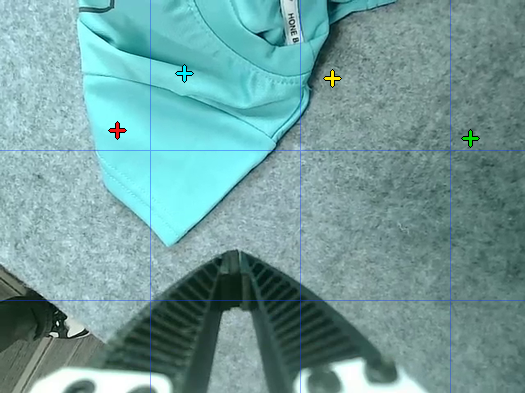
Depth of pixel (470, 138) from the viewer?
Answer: 22.1cm.
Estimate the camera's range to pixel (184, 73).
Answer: About 23.4cm from the camera.
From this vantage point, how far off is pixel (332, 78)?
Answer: 23.5cm from the camera.
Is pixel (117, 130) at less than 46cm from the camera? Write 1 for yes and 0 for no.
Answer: 1
